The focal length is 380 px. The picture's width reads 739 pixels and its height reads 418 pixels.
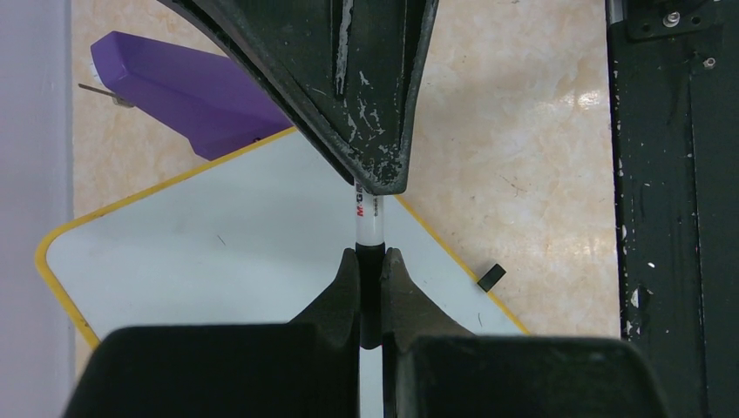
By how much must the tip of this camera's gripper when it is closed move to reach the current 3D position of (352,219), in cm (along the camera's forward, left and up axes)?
(21.4, 2.2, 1.0)

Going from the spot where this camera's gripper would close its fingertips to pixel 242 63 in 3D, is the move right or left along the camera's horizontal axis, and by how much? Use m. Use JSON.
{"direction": "left", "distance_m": 0.039}

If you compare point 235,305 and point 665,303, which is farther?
point 665,303

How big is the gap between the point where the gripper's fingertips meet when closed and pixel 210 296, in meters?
0.185

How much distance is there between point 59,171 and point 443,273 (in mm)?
577

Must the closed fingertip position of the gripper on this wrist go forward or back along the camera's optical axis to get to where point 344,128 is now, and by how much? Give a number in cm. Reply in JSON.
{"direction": "back", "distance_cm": 4.2}

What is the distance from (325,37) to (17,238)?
626mm

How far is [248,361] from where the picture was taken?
0.105ft

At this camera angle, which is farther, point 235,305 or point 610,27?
point 610,27

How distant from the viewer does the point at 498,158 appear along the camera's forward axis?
0.401 meters

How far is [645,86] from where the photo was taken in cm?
36.5

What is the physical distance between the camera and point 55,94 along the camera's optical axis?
551mm

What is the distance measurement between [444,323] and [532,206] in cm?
34.8

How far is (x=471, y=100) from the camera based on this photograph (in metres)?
0.409

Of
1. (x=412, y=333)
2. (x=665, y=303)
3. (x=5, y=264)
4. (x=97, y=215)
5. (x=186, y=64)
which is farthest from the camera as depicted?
(x=5, y=264)

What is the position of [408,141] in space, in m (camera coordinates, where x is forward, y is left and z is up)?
(0.115, -0.010, 0.021)

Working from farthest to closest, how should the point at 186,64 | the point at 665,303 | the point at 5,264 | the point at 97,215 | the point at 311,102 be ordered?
the point at 5,264
the point at 665,303
the point at 186,64
the point at 97,215
the point at 311,102

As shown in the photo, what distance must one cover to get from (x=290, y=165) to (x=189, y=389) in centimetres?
35.1

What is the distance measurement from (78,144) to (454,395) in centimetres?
68.7

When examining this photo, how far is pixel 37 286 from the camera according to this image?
0.523 metres

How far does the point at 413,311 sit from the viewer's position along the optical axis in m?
0.085

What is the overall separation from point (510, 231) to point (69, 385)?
0.655m

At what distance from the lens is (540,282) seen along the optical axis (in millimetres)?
388

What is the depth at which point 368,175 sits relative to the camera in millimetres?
114

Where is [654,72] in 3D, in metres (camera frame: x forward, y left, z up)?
(0.363, -0.272, 0.133)

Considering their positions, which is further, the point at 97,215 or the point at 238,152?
the point at 238,152

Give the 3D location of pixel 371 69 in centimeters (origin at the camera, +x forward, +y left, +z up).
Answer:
(10.4, 0.1, 3.9)
